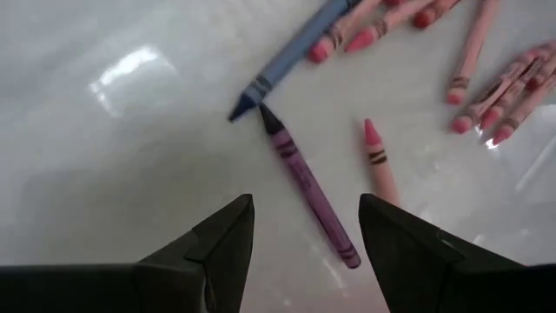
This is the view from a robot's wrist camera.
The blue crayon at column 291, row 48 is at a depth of 12 cm.
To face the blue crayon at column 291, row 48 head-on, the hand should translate 1 cm to the left and 6 cm up.
